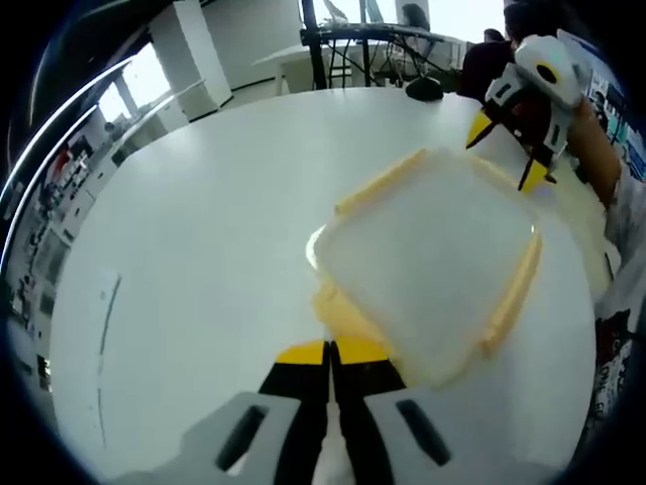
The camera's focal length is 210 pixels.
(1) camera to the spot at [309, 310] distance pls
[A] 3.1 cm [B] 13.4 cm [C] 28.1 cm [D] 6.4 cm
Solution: [B] 13.4 cm
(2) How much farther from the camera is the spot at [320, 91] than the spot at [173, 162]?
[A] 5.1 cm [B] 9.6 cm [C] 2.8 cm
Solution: [A] 5.1 cm
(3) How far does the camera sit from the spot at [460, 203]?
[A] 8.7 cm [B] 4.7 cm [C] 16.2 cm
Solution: [C] 16.2 cm
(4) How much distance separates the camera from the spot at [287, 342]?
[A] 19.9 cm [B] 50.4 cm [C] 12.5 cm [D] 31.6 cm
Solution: [C] 12.5 cm
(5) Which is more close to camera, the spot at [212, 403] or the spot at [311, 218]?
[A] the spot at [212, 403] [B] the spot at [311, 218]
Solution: [A] the spot at [212, 403]
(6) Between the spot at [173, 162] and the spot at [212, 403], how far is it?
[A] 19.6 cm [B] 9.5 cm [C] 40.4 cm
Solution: [C] 40.4 cm
